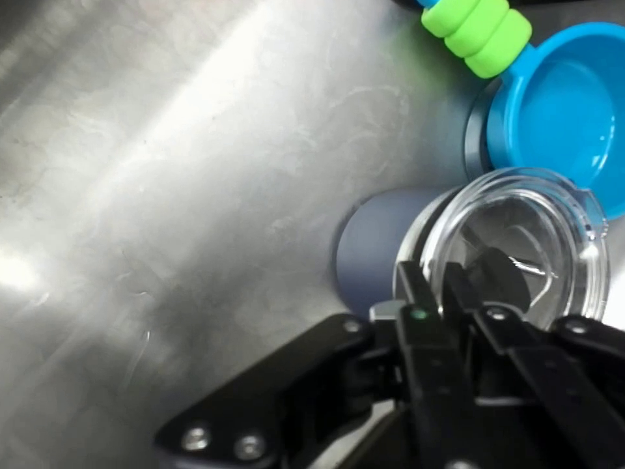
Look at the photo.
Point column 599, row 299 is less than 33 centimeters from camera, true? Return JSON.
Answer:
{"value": true}
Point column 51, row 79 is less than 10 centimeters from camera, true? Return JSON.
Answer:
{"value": false}
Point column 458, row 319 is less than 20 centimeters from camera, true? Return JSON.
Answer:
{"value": true}
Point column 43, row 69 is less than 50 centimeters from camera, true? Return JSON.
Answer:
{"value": true}
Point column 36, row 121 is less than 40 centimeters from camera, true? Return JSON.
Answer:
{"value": true}
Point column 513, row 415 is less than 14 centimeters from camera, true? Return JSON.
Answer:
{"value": true}
